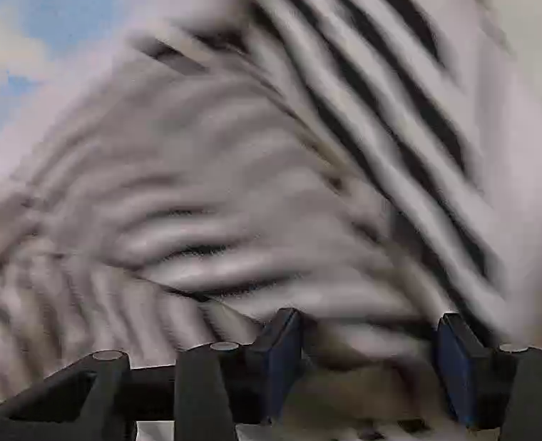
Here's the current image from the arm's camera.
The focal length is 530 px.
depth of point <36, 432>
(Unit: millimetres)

66 millimetres.

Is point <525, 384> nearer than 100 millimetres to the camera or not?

Yes.

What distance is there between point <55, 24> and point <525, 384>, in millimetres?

363 millimetres.

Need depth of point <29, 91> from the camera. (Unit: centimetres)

33.5 centimetres.

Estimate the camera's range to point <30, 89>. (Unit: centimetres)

33.5 centimetres.

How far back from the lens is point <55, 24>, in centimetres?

33.7 centimetres.

